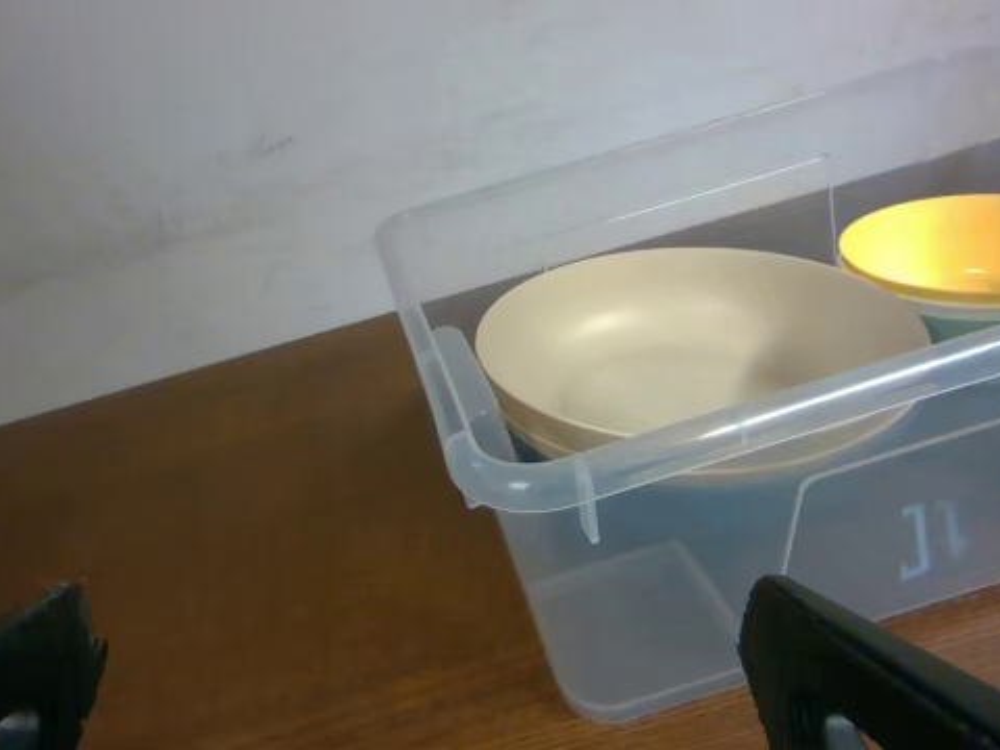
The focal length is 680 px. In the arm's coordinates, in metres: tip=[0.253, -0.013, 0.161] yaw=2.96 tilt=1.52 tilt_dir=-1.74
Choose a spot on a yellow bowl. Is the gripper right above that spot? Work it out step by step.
Yellow bowl: pixel (940, 248)
Going straight down, the gripper lands: below the picture
Gap right in the picture ≈ 0.278 m
Gap up in the picture ≈ 0.311 m
Picture right, in the arm's axes = (cos(yaw), sin(yaw)) = (cos(2.96), sin(2.96)) = (-0.984, 0.181)
Picture up, in the arm's axes = (-sin(yaw), cos(yaw)) = (-0.181, -0.984)
Move = gap right × picture right + gap up × picture up = 0.278 × (-0.984, 0.181) + 0.311 × (-0.181, -0.984) = (-0.330, -0.256) m
Target = tip + move = (0.253, -0.013) + (-0.330, -0.256) = (-0.077, -0.269) m
Length of the move = √((-0.330)² + (-0.256)²) = 0.418 m
Lined up (within 0.02 m)? 0.418 ≥ 0.02, so no
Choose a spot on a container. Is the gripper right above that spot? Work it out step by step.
Container: pixel (928, 517)
Going straight down, the gripper lands: below the picture
Gap right in the picture ≈ 0.145 m
Gap up in the picture ≈ 0.106 m
Picture right, in the arm's axes = (cos(yaw), sin(yaw)) = (cos(2.96), sin(2.96)) = (-0.984, 0.181)
Picture up, in the arm's axes = (-sin(yaw), cos(yaw)) = (-0.181, -0.984)
Move = gap right × picture right + gap up × picture up = 0.145 × (-0.984, 0.181) + 0.106 × (-0.181, -0.984) = (-0.162, -0.078) m
Target = tip + move = (0.253, -0.013) + (-0.162, -0.078) = (0.091, -0.091) m
Length of the move = √((-0.162)² + (-0.078)²) = 0.180 m
Lined up (within 0.02 m)? 0.180 ≥ 0.02, so no
